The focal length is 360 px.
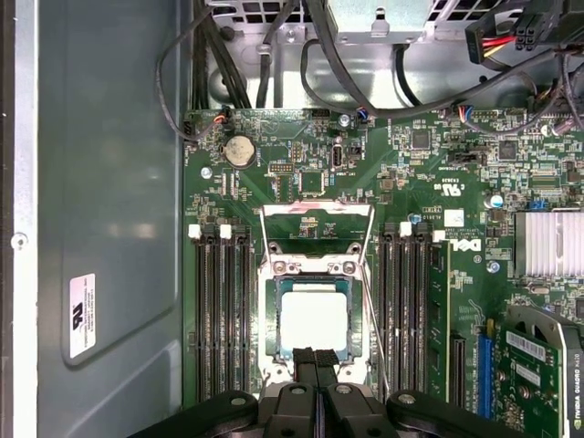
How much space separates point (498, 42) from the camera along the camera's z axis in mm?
202

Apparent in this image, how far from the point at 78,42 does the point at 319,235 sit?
0.168 metres

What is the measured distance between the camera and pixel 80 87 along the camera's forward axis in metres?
0.139

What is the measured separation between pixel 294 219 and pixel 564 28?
180 mm

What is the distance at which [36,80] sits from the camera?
102 mm

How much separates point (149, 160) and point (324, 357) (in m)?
0.142

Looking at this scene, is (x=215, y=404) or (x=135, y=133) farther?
(x=135, y=133)

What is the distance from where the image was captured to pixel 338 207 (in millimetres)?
245

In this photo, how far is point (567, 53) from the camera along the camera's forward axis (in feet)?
0.699

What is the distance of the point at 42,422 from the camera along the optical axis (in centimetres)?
11.9

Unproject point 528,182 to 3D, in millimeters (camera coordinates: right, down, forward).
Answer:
(160, -28, 241)

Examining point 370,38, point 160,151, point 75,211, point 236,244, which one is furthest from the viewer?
point 236,244

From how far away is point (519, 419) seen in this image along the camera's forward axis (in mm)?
201

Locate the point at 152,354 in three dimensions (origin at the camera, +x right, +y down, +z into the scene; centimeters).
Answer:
(-8.0, 7.6, 20.8)

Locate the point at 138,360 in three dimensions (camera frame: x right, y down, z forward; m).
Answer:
(-0.081, 0.073, 0.190)

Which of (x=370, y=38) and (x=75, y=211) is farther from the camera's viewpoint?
(x=370, y=38)

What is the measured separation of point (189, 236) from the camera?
243mm

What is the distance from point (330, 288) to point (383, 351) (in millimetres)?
57

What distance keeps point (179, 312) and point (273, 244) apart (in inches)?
3.14

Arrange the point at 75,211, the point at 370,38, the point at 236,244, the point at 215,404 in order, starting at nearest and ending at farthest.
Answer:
1. the point at 215,404
2. the point at 75,211
3. the point at 370,38
4. the point at 236,244

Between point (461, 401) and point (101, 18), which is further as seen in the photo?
point (461, 401)

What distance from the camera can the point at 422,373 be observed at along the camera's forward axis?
241 millimetres

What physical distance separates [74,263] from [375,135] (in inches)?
7.58
